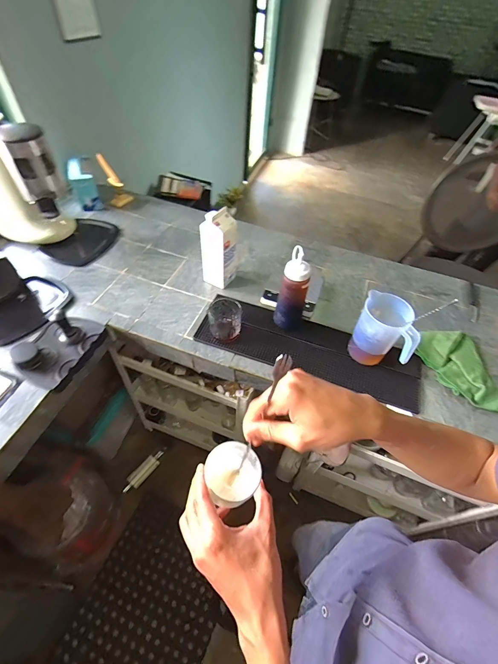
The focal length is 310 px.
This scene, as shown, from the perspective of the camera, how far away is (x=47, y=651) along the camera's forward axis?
3.414 feet

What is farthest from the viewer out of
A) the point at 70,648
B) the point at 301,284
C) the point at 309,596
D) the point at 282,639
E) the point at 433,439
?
the point at 70,648

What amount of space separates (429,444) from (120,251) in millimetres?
1001

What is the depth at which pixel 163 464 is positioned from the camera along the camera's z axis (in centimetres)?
148.3

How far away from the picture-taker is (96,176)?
128.8 centimetres

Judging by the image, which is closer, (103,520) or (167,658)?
(167,658)

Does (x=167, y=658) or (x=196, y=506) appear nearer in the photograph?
(x=196, y=506)

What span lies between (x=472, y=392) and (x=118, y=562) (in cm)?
140.7

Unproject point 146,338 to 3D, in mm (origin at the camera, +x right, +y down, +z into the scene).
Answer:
(-275, 17, 827)

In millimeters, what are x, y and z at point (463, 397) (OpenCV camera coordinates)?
(524, 160, 751)

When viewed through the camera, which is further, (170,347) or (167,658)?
(167,658)

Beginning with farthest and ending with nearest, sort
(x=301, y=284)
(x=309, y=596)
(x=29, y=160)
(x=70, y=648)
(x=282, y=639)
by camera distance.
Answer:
(x=70, y=648) → (x=29, y=160) → (x=301, y=284) → (x=309, y=596) → (x=282, y=639)

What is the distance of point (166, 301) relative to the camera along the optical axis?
911 mm

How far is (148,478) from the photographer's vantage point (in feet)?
4.661

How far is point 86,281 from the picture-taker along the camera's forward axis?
0.934 meters

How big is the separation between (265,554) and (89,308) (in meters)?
0.779

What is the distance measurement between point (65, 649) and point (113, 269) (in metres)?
1.312

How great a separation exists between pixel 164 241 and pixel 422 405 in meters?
0.942

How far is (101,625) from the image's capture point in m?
1.115

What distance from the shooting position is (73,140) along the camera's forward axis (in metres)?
1.849

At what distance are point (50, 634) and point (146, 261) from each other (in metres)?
1.323

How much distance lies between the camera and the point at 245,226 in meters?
1.087

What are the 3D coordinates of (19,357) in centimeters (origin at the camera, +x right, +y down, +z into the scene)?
(-53.3, 5.9, 71.3)
